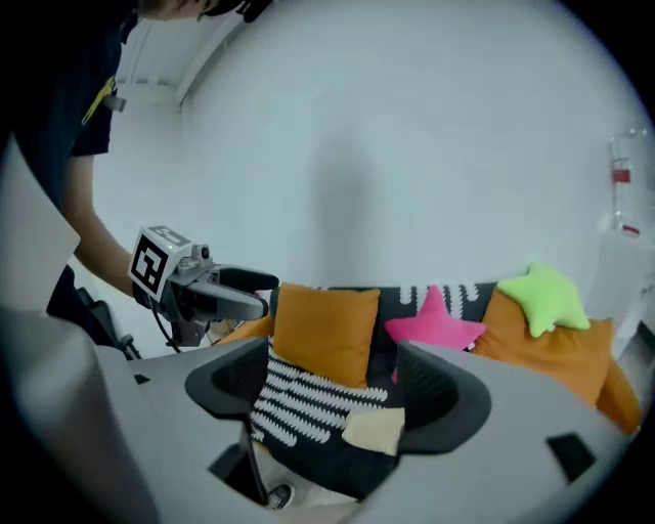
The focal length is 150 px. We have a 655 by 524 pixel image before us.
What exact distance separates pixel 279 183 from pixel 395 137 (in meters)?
0.616

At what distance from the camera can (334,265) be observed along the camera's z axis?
2.660 ft

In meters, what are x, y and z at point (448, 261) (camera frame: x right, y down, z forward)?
(0.496, -0.010, 0.555)

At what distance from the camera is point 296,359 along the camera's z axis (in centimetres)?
67.9

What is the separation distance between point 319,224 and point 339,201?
0.511 ft

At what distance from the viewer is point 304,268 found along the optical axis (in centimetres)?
90.8

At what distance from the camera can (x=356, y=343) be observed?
564 mm

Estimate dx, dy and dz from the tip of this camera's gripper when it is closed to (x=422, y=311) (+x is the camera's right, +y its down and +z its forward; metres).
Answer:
(0.365, 0.132, 0.430)

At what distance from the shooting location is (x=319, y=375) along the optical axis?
1.996 ft

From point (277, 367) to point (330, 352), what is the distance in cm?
31.6

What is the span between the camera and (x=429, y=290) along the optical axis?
0.558 m

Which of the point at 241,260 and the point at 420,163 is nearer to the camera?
the point at 420,163

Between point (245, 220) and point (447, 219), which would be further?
point (245, 220)

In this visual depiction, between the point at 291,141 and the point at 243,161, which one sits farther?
the point at 243,161

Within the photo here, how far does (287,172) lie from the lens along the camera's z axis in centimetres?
74.3

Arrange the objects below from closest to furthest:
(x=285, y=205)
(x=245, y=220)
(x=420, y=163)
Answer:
(x=420, y=163) < (x=285, y=205) < (x=245, y=220)

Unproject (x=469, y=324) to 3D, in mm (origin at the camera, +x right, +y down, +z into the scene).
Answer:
(490, 215, 415)

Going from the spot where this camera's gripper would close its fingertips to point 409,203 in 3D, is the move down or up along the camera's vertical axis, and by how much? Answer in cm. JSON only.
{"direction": "up", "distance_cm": 29.4}

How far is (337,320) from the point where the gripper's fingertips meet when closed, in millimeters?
539

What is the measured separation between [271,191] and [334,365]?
37.32 inches

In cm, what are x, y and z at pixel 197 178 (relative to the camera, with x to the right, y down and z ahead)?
(-134.6, -86.7, 117.4)

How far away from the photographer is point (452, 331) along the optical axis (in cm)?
42.3

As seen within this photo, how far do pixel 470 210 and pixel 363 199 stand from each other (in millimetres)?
434

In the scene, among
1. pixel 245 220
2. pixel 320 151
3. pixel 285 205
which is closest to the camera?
pixel 320 151

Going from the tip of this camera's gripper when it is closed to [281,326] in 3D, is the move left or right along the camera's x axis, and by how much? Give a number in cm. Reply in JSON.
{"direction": "left", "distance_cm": 24.4}

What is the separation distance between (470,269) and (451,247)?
0.132 m

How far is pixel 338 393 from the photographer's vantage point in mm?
516
